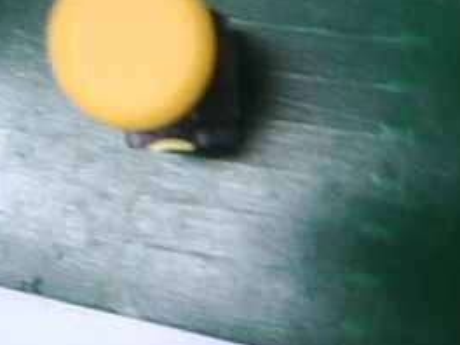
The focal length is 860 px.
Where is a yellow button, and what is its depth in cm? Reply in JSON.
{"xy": [131, 27], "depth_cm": 18.6}
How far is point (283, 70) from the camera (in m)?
0.265
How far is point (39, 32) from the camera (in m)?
0.274
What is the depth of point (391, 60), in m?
0.261
